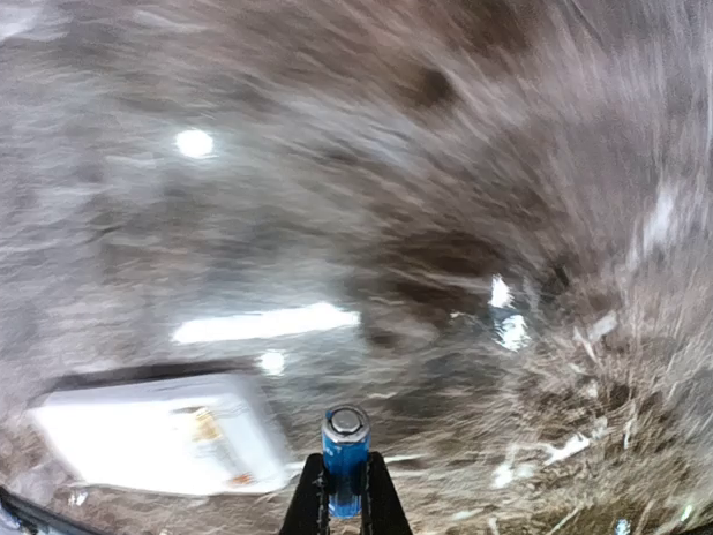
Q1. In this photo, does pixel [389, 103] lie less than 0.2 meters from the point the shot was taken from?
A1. yes

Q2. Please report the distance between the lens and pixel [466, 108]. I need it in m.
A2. around 0.091 meters

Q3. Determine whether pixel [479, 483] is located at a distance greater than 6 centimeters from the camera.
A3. yes

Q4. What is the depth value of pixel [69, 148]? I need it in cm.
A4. around 11.0 centimeters

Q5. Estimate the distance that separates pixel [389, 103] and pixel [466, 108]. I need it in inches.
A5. around 0.8 inches

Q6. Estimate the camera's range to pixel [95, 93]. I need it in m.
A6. around 0.101 meters

